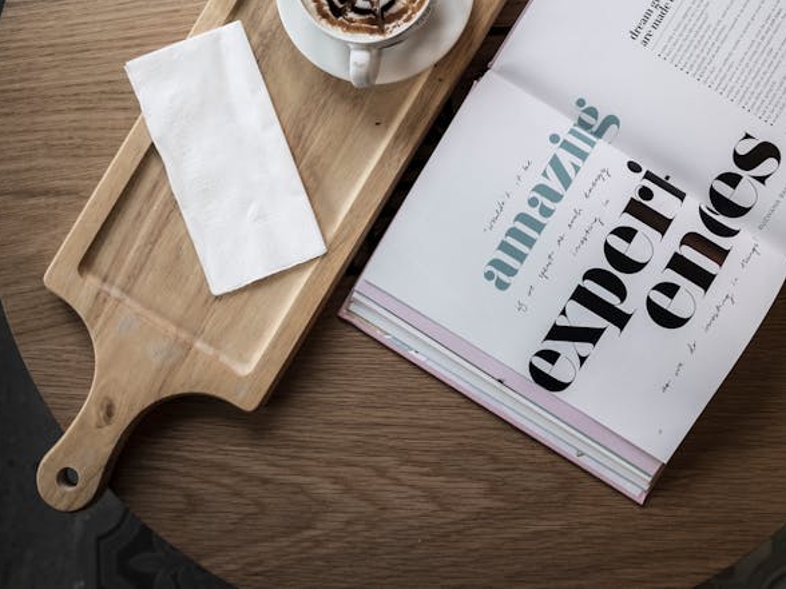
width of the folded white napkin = 94 mm
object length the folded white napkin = 190 mm
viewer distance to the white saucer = 1035 mm
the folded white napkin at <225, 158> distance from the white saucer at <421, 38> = 177 mm
